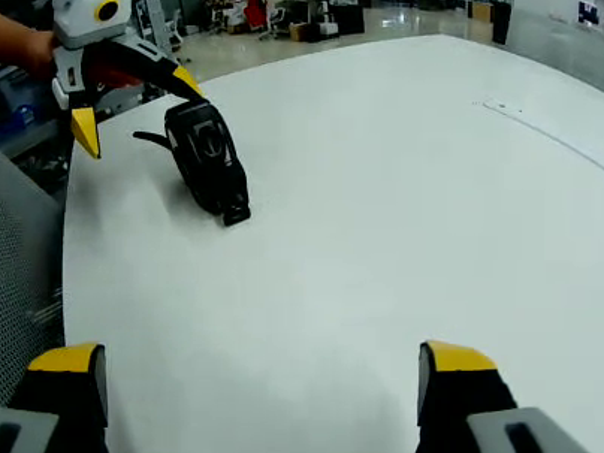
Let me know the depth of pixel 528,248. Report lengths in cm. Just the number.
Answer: 20
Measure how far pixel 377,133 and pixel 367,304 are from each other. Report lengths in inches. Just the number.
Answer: 9
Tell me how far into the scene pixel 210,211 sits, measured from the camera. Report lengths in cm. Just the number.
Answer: 26
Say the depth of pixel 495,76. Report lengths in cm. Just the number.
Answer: 51
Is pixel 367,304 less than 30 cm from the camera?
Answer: Yep.
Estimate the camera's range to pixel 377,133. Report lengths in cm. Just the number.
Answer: 35
